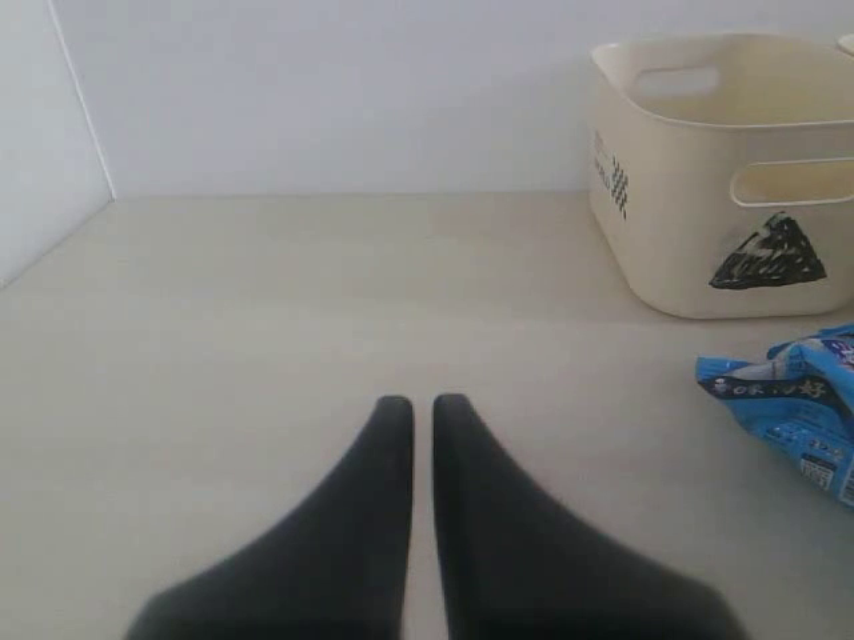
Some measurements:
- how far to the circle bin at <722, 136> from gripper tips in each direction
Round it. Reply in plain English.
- 16 cm right, 2 cm up and 27 cm forward to reach the circle bin at <722, 136>.
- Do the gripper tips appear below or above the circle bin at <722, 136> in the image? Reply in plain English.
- In the image, the gripper tips are below the circle bin at <722, 136>.
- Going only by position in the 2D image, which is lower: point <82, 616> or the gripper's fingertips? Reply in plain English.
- Point <82, 616> is lower in the 2D image.
